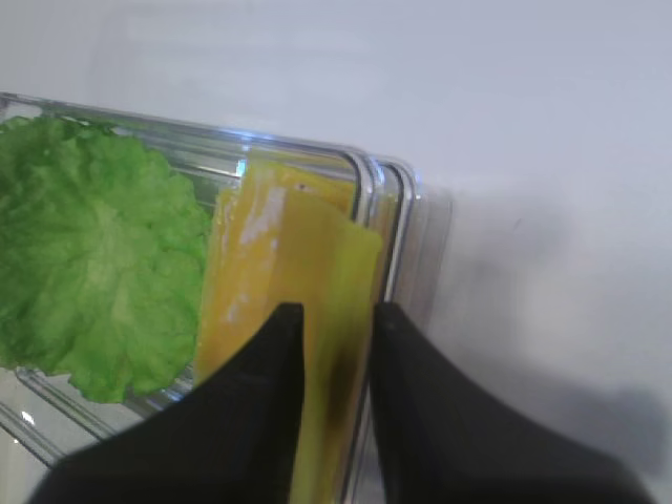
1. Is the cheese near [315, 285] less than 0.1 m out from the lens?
Nope
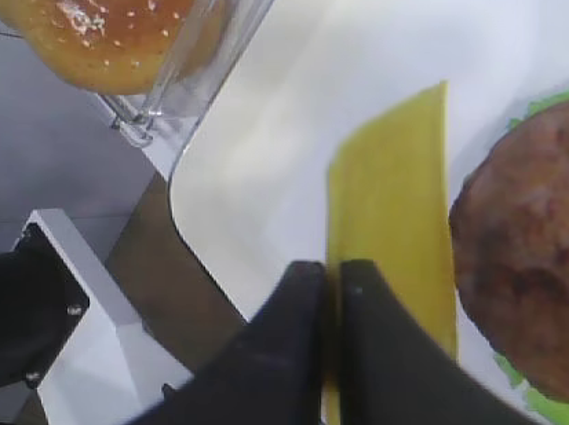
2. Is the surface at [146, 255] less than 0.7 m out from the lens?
Nope
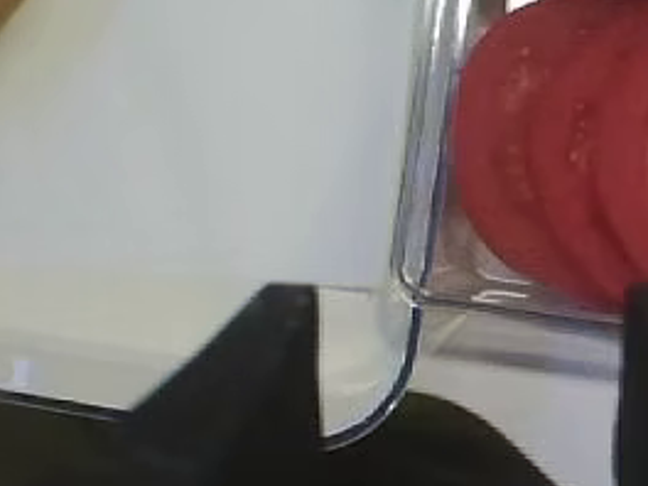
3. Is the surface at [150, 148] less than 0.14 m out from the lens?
Nope
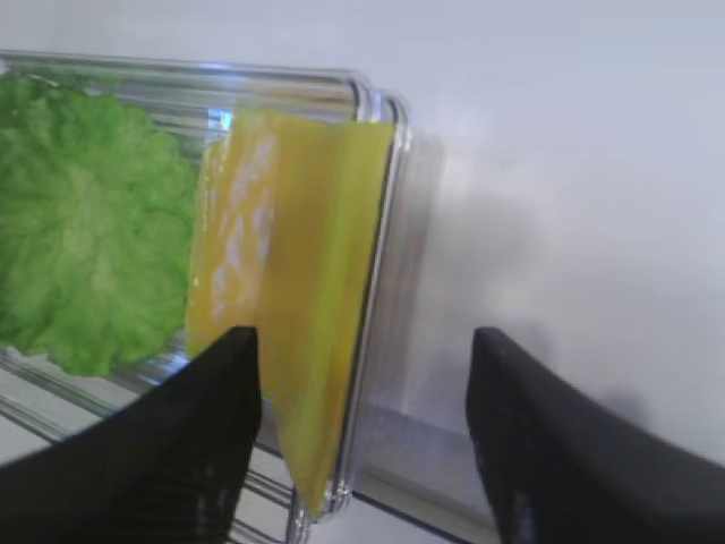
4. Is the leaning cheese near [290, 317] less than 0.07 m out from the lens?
Nope
